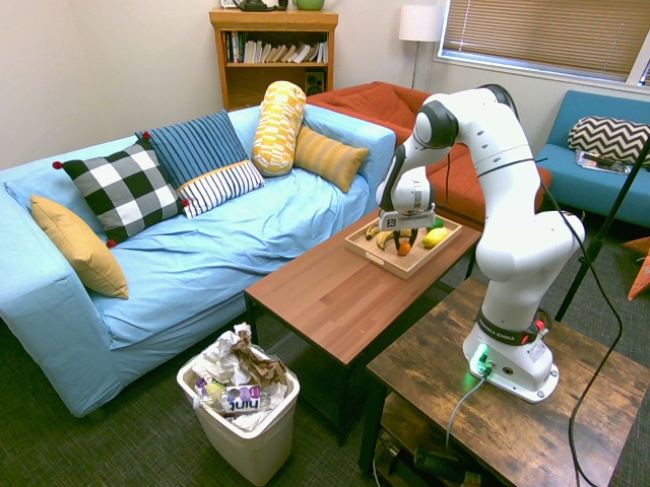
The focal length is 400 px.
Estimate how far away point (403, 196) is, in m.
1.24
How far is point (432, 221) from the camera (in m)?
1.44
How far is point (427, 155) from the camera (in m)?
1.08
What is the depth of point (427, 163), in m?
1.11
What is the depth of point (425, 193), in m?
1.24
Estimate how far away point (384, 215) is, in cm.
140.1
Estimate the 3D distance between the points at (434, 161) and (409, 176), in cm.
20.1
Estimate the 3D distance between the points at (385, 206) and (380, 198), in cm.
3.3
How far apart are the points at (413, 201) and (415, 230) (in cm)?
23.9
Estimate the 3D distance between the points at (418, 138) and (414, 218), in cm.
40.8
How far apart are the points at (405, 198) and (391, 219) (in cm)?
18.4
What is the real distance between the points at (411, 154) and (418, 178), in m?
0.18
